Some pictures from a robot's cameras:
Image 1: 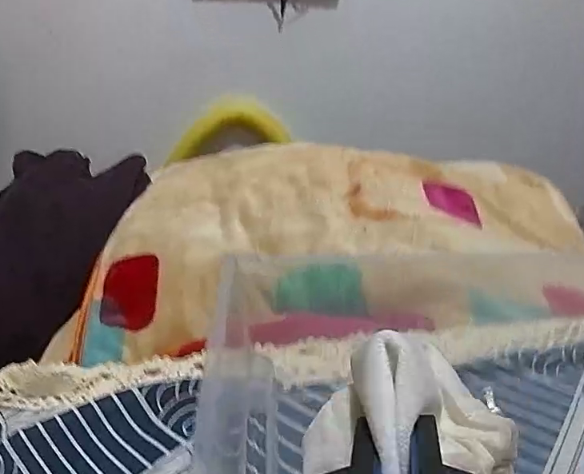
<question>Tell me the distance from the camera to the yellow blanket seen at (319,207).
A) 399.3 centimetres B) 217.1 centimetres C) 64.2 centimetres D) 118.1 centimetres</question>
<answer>C</answer>
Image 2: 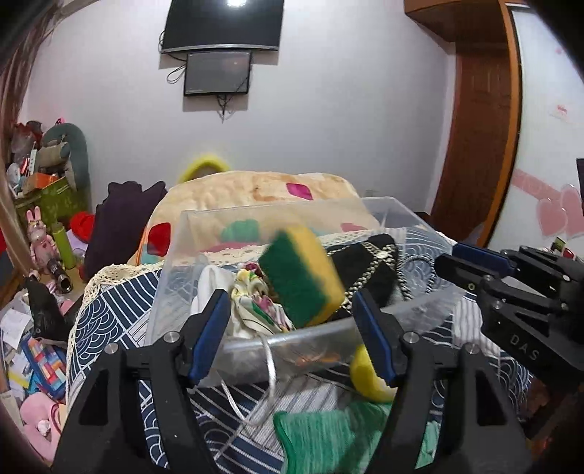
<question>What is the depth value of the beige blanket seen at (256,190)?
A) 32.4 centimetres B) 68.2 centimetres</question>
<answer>B</answer>
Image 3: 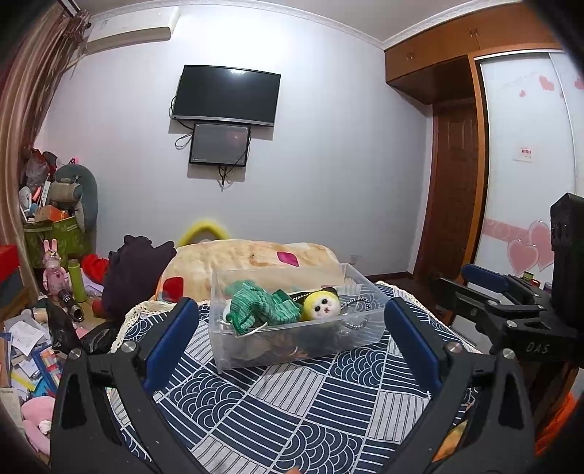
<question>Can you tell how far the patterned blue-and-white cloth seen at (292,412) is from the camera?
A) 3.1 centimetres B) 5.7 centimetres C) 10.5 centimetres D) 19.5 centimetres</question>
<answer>D</answer>
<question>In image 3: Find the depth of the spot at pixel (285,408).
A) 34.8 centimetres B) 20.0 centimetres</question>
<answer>B</answer>
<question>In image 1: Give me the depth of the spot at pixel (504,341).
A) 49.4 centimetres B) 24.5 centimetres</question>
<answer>B</answer>
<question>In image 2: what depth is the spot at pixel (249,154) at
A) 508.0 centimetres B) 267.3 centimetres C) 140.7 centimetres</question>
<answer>C</answer>
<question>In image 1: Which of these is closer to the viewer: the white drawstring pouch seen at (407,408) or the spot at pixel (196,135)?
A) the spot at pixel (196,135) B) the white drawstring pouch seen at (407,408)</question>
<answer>B</answer>
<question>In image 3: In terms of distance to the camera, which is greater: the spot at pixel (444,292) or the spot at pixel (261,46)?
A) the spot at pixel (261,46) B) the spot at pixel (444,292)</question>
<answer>A</answer>
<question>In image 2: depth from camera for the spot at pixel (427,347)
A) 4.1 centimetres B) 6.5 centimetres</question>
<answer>B</answer>
